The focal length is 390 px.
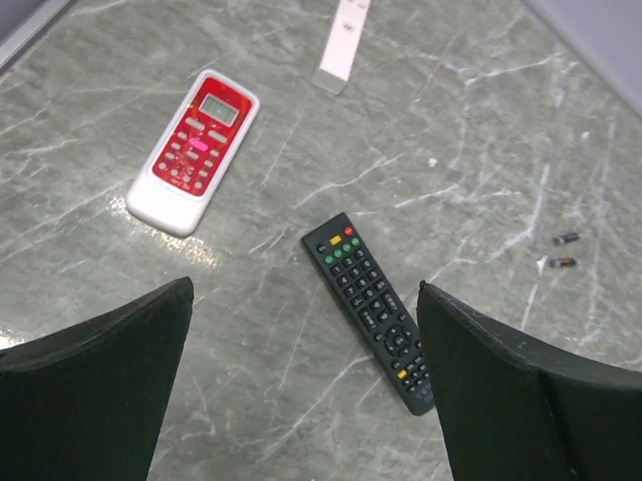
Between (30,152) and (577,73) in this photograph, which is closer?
(30,152)

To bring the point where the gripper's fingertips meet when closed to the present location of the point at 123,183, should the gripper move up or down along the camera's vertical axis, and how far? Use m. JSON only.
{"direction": "up", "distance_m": 0.063}

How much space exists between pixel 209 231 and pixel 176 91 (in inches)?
4.69

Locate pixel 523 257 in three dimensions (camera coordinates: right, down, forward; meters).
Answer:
(0.226, 0.016, 0.434)

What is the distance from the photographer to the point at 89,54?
300mm

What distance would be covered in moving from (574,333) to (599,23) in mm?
397

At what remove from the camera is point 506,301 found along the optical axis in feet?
1.369

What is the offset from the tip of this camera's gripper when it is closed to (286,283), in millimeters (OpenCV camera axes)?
(-22, 16, 183)

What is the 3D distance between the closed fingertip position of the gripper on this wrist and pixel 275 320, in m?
0.184

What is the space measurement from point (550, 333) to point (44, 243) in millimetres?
489

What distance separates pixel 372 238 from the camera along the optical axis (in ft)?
1.207

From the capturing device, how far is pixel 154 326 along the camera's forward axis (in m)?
0.115

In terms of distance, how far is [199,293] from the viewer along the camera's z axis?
30.6cm

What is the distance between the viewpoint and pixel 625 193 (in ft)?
1.695

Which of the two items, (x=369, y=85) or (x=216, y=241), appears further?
(x=369, y=85)

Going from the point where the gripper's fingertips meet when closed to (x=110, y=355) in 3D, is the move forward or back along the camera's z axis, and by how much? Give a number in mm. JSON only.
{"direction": "back", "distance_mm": 58}

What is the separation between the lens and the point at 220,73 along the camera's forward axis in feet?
1.101

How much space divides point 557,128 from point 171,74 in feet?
1.475

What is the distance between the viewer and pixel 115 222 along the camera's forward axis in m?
0.291

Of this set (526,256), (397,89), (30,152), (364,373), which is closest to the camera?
(30,152)

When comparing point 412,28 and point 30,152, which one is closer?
point 30,152

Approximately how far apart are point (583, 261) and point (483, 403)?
47.4 centimetres

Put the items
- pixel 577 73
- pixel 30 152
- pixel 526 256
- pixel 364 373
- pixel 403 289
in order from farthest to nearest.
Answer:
1. pixel 577 73
2. pixel 526 256
3. pixel 403 289
4. pixel 364 373
5. pixel 30 152

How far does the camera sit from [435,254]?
0.392 m

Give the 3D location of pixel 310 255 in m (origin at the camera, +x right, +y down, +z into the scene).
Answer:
(-0.008, 0.010, 0.333)

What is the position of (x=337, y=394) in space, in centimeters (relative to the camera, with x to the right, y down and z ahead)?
(1.5, 13.0, 33.5)

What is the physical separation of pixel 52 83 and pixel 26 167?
6.7cm
